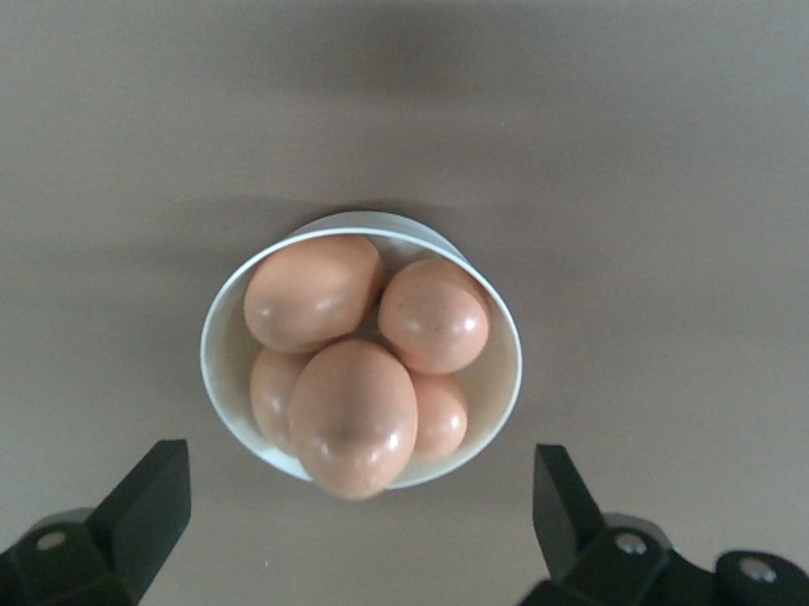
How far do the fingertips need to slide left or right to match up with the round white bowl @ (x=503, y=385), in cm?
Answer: I'd say 4.9 cm to the right.
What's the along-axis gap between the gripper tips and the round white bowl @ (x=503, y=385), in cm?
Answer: 6.3 cm in the pointing direction.
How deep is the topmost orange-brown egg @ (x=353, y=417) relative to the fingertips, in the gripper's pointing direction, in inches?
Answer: 1.1 in forward.
